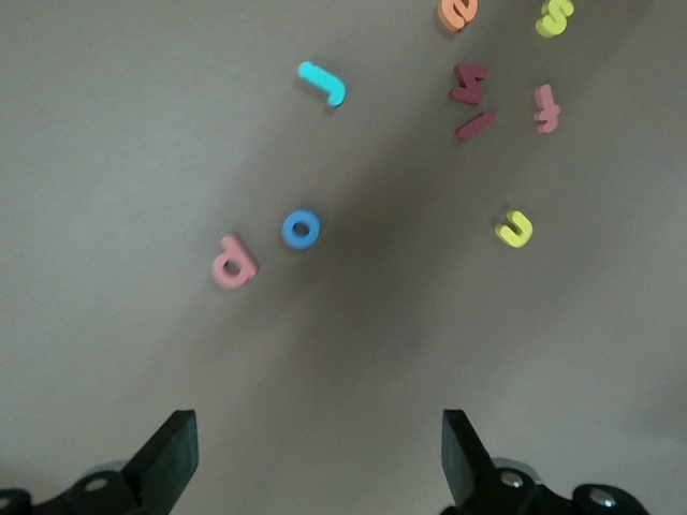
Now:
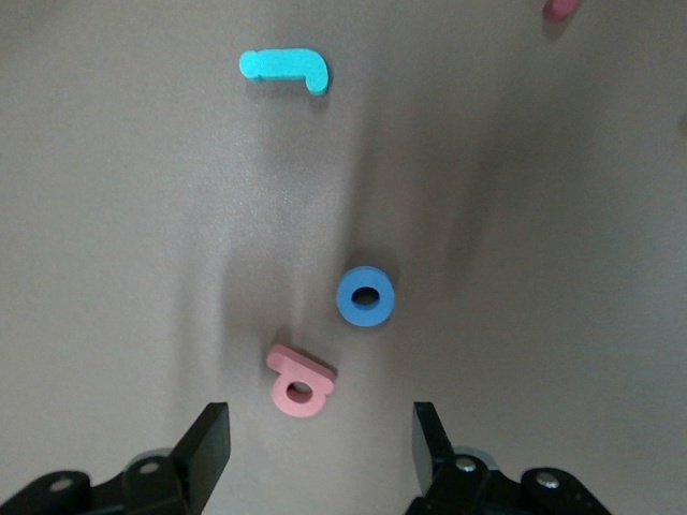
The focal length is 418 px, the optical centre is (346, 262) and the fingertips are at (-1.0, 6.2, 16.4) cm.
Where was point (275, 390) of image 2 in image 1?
[217, 260]
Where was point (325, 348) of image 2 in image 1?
[260, 249]
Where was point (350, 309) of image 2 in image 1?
[288, 232]
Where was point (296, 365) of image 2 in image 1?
[237, 251]
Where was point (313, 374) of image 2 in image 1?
[245, 262]
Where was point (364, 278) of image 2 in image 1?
[305, 218]
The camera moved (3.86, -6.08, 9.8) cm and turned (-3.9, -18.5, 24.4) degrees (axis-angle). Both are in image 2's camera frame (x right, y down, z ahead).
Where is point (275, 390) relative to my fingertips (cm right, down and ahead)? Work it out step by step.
In image 1: (217, 260)
Lens distortion: small
With the camera's turn undone = (217, 260) rotated by (3.9, 18.5, -24.4) degrees = (356, 256)
Shift in y = 256 - 390 = -134 px
Pixels from centre = 256 - 262 = -6 px
Depth = (focal length * move down - pixels from centre * move ahead) / shift = (418 * (-6.08) - (-6) * 9.8) / (-134) = (-2541.44 - (-58.8)) / (-134) = -2482.64 / (-134) = 18.5 cm
Right of the camera = (x - centre x) * depth / focal length = (275 - 346) * 18.5 / 418 = -3.1 cm
Down from the camera = (y - centre y) * depth / focal length = (390 - 262) * 18.5 / 418 = 5.7 cm
From the fingertips = (right, down, depth) - fingertips = (-3.1, 5.7, 18.5) - (-1.0, 6.2, 16.4) = (-2.1, -0.5, 2.1) cm
Between the fingers? no
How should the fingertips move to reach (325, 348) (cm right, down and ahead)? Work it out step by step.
In image 1: (260, 249)
Lens distortion: small
With the camera's turn undone = (260, 249) rotated by (3.9, 18.5, -24.4) degrees = (389, 229)
Shift in y = 229 - 348 = -119 px
Pixels from centre = 229 - 262 = -33 px
Depth = (focal length * move down - pixels from centre * move ahead) / shift = (418 * (-6.08) - (-33) * 9.8) / (-119) = (-2541.44 - (-323.4)) / (-119) = -2218.04 / (-119) = 18.6 cm
Right of the camera = (x - centre x) * depth / focal length = (325 - 346) * 18.6 / 418 = -0.9 cm
Down from the camera = (y - centre y) * depth / focal length = (348 - 262) * 18.6 / 418 = 3.8 cm
From the fingertips = (right, down, depth) - fingertips = (-0.9, 3.8, 18.6) - (-1.0, 6.2, 16.4) = (0.1, -2.4, 2.2) cm
Between the fingers? no
